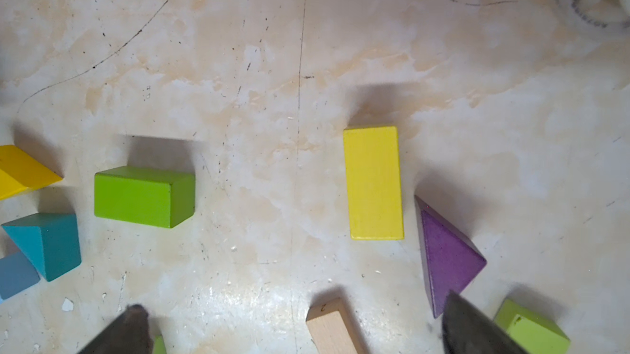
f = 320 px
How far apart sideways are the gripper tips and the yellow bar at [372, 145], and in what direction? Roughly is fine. 40 millimeters right
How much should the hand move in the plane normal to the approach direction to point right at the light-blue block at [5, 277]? 237 millimeters left, 120 millimeters down
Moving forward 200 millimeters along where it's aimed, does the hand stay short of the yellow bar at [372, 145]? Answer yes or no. no
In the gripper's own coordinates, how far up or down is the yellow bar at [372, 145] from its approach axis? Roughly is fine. 7 millimeters up
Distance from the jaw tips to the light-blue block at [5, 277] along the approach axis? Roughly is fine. 119 millimeters
